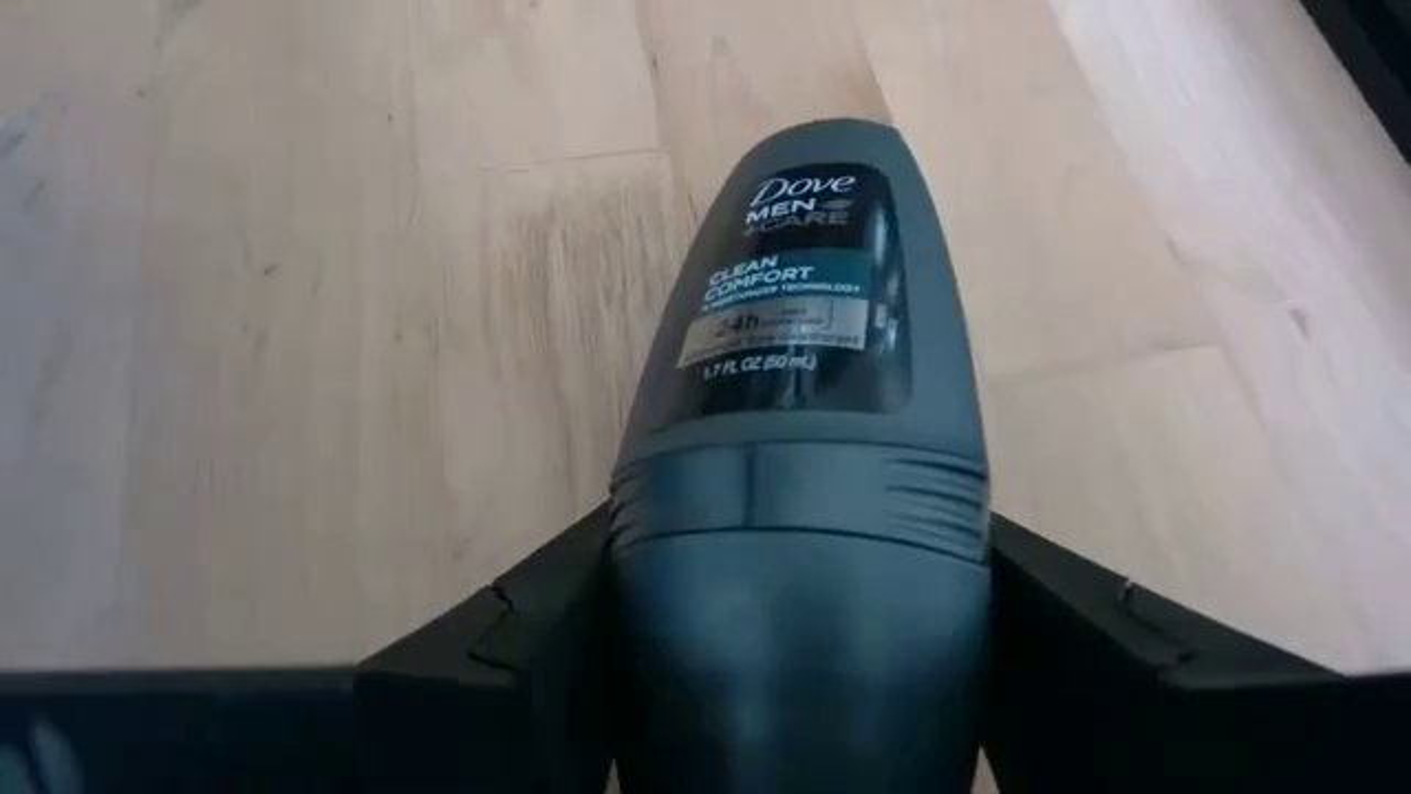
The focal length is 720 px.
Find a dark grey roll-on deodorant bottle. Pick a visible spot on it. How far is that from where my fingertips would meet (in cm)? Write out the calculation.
Where the fingertips would meet: at (778, 525), depth ≈ 10.9 cm
Dark grey roll-on deodorant bottle: at (794, 444), depth ≈ 7.6 cm
Forward = object depth − fingertip depth = 7.6 − 10.9 = -3.3 cm
Right of the fingertips ≈ -0.1 cm
Down from the fingertips ≈ -1.4 cm
Straight-line distance = √(forward² + right² + down²) = √((-3.3)² + (-0.1)² + (-1.4)²) = 3.6 cm
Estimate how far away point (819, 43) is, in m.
0.154
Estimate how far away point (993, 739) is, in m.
0.084
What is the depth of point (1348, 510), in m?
0.123
